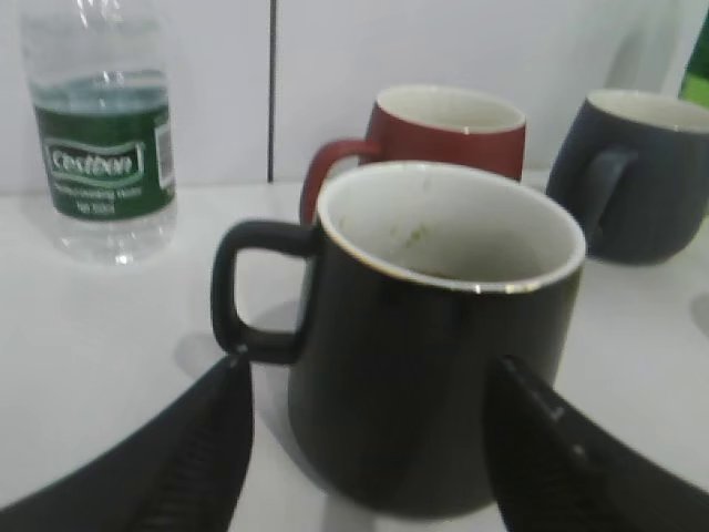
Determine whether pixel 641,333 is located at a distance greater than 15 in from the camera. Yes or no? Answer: no
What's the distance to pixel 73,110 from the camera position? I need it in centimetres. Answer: 23.8 cm or so.
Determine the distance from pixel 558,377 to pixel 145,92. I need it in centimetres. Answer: My estimate is 22.1 cm.
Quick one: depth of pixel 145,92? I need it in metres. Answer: The depth is 0.250 m.
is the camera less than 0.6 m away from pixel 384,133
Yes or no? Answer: yes
